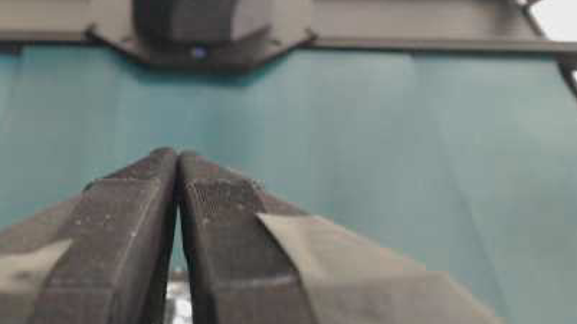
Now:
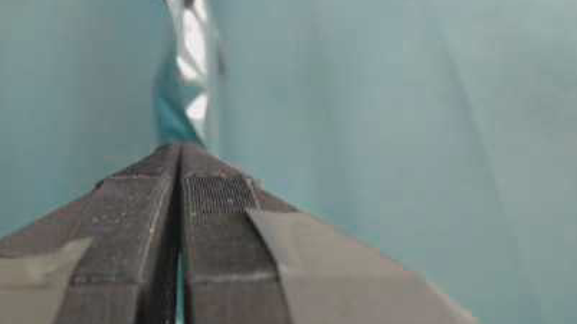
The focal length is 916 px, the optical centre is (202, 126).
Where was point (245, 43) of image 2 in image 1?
[266, 178]
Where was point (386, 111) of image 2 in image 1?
[399, 239]
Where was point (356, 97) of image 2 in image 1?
[370, 226]
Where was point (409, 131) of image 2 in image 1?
[421, 257]
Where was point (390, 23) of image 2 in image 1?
[402, 161]
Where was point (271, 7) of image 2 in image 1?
[290, 146]
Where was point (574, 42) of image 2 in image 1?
out of view
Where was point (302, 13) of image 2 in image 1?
[320, 152]
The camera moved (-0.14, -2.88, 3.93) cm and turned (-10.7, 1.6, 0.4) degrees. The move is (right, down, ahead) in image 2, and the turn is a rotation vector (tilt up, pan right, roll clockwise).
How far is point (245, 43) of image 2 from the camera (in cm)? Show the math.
In image 1: (266, 178)
Lens distortion: small
Corrected for the turn = (266, 178) rotated by (10.7, -1.6, -0.4) degrees = (240, 6)
Parallax in y = 6 - 43 = -37 px
Pixels from centre = 6 - 126 = -120 px
Depth = (focal length * move down - pixels from centre * move ahead) / parallax = (916 * (-2.88) - (-120) * 3.93) / (-37) = (-2638.08 - (-471.6)) / (-37) = -2166.48 / (-37) = 58.6 cm
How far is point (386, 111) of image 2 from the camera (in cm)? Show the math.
In image 1: (399, 239)
Lens distortion: small
Corrected for the turn = (399, 239) rotated by (10.7, -1.6, -0.4) degrees = (372, 66)
Parallax in y = 66 - 111 = -45 px
Pixels from centre = 66 - 126 = -60 px
Depth = (focal length * move down - pixels from centre * move ahead) / parallax = (916 * (-2.88) - (-60) * 3.93) / (-45) = (-2638.08 - (-235.8)) / (-45) = -2402.28 / (-45) = 53.4 cm
